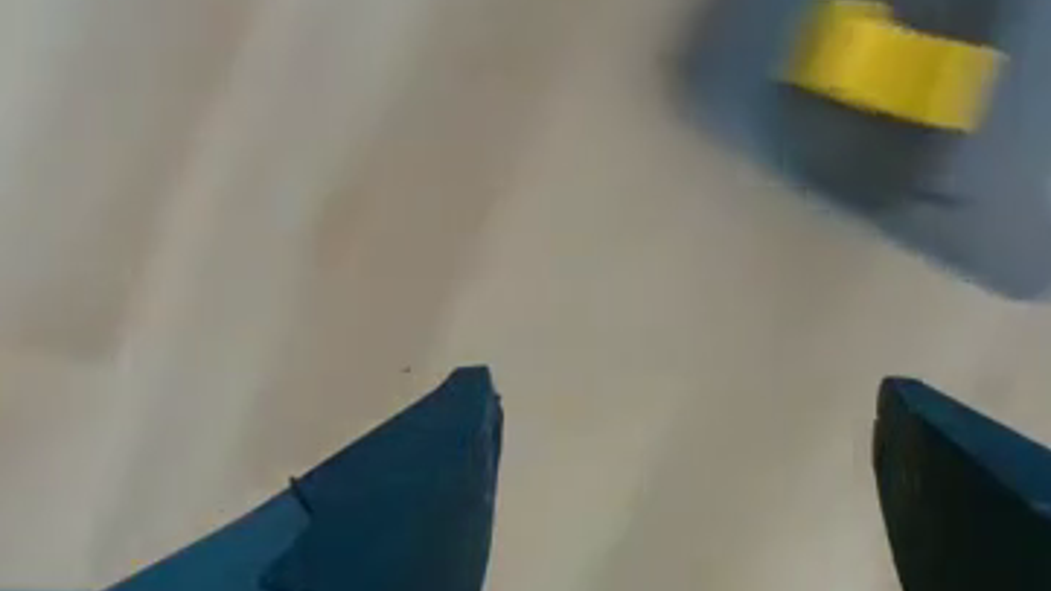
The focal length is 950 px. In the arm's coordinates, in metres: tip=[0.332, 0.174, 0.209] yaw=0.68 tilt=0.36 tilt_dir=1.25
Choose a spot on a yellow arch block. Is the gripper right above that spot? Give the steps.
Yellow arch block: at (909, 74)
Spot straight below the gripper: (440, 214)
Gap right in the image ≈ 0.168 m
Gap up in the image ≈ 0.048 m
Image right, in the arm's axes = (cos(yaw), sin(yaw)) = (cos(0.68), sin(0.68)) = (0.778, 0.629)
Image up, in the arm's axes = (-sin(yaw), cos(yaw)) = (-0.629, 0.778)
Move = gap right * image right + gap up * image up = 0.168 * (0.778, 0.629) + 0.048 * (-0.629, 0.778) = (0.101, 0.143) m
New position = tip + move = (0.332, 0.174) + (0.101, 0.143) = (0.433, 0.317) m
Length of the move = sqrt(0.101^2 + 0.143^2) = 0.175 m
Lined up (within 0.02 m)? 0.175 >= 0.02, so no
